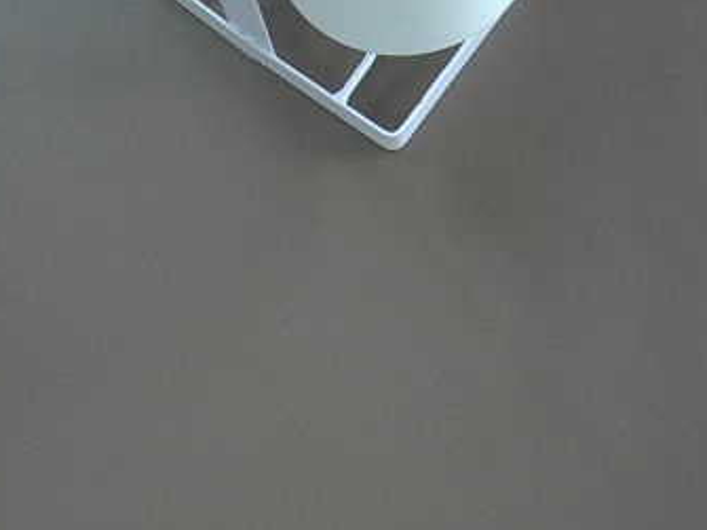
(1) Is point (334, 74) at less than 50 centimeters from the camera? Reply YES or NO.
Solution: YES
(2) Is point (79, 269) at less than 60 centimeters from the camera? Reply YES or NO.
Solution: YES
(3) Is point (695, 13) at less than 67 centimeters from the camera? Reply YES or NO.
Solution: YES
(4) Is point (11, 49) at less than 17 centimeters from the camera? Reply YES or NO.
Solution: NO
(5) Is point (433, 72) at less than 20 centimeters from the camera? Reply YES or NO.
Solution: NO
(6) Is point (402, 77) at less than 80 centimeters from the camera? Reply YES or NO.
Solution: YES
